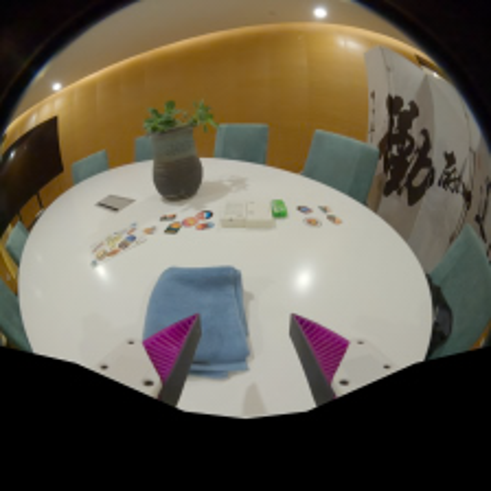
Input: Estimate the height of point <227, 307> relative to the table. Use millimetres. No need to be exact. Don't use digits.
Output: twenty-nine millimetres
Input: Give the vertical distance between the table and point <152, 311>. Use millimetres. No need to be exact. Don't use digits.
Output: fifty-four millimetres
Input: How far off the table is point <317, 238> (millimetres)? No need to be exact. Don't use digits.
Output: zero millimetres
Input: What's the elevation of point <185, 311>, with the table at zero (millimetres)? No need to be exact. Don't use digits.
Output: thirty-two millimetres
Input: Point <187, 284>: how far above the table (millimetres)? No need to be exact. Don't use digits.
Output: fifty-one millimetres
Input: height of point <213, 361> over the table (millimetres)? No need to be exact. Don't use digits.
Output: nineteen millimetres
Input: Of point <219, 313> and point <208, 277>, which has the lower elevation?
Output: point <219, 313>
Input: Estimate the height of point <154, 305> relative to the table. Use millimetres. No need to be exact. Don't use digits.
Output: fifty-five millimetres
